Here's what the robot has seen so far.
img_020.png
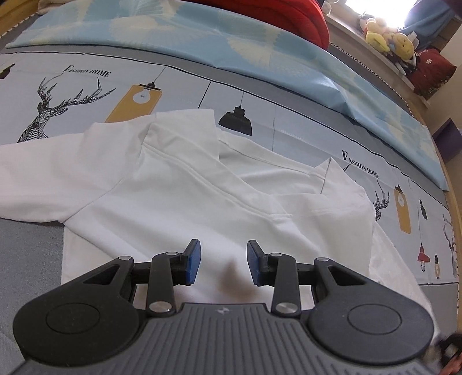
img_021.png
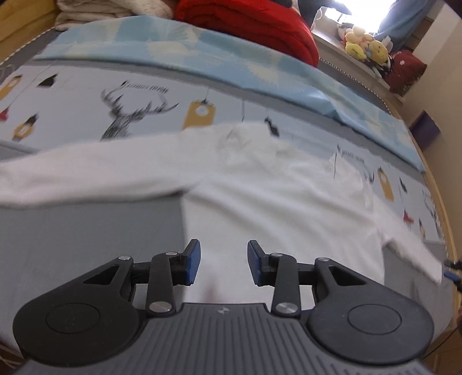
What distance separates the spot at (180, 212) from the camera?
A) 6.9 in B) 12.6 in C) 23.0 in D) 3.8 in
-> B
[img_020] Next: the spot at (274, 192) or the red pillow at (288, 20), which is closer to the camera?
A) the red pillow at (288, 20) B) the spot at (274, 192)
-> B
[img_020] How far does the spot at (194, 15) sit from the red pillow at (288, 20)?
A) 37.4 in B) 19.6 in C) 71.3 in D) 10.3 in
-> D
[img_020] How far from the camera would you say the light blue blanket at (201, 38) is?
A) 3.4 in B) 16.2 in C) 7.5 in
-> B
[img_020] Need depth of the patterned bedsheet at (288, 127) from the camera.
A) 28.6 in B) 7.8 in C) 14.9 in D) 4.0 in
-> C
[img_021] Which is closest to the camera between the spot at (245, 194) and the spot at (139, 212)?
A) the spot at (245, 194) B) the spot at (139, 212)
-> B
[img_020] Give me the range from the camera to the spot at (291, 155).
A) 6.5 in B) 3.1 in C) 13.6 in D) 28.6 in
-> C
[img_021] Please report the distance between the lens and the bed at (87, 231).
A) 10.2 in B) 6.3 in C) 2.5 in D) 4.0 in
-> A
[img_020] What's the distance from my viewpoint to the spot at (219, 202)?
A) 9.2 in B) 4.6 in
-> A
